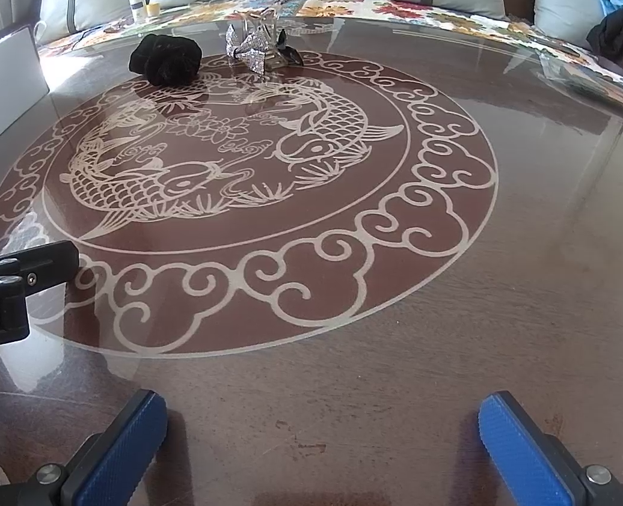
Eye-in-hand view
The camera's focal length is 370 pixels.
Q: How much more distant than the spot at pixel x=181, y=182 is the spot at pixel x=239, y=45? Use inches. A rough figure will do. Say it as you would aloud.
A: Four inches
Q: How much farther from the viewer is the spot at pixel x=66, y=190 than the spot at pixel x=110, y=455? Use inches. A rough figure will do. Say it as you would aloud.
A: Five inches
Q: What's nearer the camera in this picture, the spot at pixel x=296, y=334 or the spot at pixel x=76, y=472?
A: The spot at pixel x=76, y=472
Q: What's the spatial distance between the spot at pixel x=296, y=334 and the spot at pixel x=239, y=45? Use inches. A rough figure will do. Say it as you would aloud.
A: Eleven inches
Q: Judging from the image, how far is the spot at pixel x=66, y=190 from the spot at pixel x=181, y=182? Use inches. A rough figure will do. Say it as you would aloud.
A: Three inches
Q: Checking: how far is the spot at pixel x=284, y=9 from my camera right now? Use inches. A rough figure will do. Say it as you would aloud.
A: Thirty-one inches
